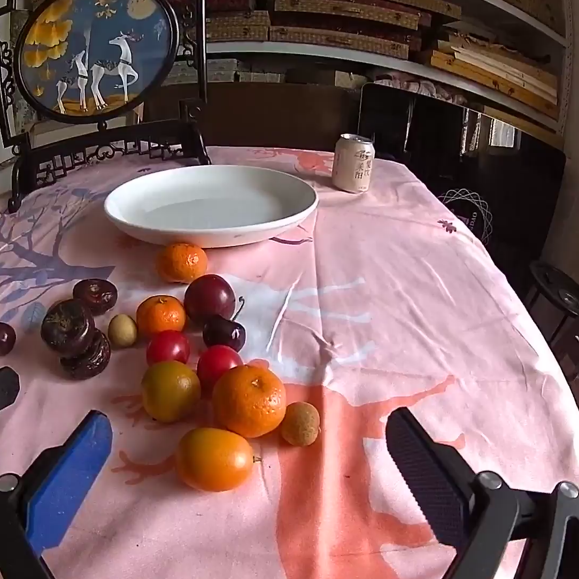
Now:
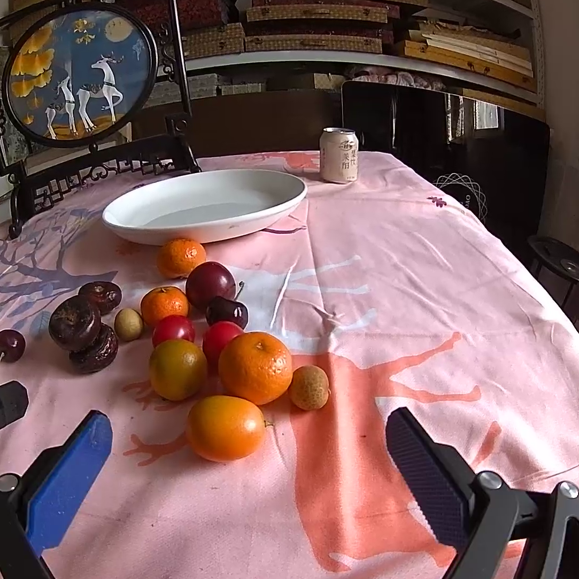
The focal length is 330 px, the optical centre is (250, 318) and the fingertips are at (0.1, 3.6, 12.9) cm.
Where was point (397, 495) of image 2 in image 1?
[372, 536]
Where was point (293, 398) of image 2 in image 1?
[283, 434]
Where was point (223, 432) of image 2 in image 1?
[211, 463]
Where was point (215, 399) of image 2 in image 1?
[206, 430]
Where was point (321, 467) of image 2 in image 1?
[303, 504]
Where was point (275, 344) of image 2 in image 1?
[271, 382]
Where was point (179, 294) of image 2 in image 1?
[177, 306]
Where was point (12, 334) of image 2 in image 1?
[2, 327]
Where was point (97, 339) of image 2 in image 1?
[90, 348]
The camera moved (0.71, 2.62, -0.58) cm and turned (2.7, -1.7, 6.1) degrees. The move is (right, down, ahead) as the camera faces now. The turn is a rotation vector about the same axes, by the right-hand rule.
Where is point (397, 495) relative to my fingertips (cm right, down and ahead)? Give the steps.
In image 1: (372, 536)
Lens distortion: too large to triangulate
Estimated depth ≈ 13.6 cm
Right of the camera ≈ 7.3 cm
Down from the camera ≈ 8.9 cm
Offset = (right, down, depth) - fingertips = (7.3, 8.9, 13.6) - (0.1, 3.6, 12.9) = (7.2, 5.3, 0.7) cm
Between the fingers? no
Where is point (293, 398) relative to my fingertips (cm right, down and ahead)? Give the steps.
In image 1: (283, 434)
Lens distortion: too large to triangulate
Estimated depth ≈ 18.1 cm
Right of the camera = (x - centre x) × depth / focal length = (293 - 250) × 18.1 / 330 = 2.4 cm
Down from the camera = (y - centre y) × depth / focal length = (398 - 318) × 18.1 / 330 = 4.4 cm
Offset = (right, down, depth) - fingertips = (2.4, 4.4, 18.1) - (0.1, 3.6, 12.9) = (2.3, 0.8, 5.2) cm
Between the fingers? no
